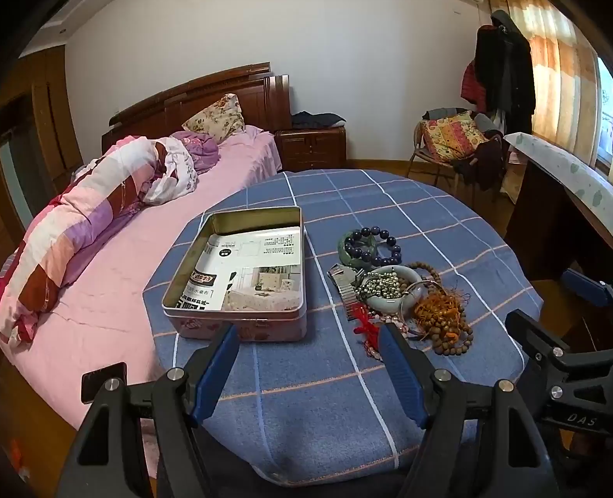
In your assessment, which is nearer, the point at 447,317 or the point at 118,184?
the point at 447,317

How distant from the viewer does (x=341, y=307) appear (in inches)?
10.46

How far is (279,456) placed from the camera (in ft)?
0.42

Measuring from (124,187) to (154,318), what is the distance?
2.649 feet

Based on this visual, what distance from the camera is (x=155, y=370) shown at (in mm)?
337

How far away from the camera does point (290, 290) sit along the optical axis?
0.933 ft

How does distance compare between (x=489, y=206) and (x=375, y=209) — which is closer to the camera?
(x=375, y=209)

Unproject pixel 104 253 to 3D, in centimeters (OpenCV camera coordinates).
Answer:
(-75.0, 0.0, 65.1)

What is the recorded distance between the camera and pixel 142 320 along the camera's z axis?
1.405ft

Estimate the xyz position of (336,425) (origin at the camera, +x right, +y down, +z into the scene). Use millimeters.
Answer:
(23, 137, 148)

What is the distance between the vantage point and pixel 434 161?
123.0 cm

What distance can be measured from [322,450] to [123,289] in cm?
64.2

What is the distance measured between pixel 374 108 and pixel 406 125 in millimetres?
351

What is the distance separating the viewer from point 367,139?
203.5cm

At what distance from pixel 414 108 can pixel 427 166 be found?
58.8 centimetres

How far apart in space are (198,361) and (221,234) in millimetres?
333

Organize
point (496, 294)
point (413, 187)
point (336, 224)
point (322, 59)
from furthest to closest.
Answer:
point (322, 59), point (413, 187), point (336, 224), point (496, 294)

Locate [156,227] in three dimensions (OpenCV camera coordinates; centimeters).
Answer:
(-54.0, -8.6, 74.2)

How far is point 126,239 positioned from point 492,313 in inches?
40.22

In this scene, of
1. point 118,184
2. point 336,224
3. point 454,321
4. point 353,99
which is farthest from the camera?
point 353,99

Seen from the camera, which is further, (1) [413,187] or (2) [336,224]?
(1) [413,187]

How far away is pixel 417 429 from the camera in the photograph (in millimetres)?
130

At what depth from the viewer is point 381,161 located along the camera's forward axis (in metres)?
2.15
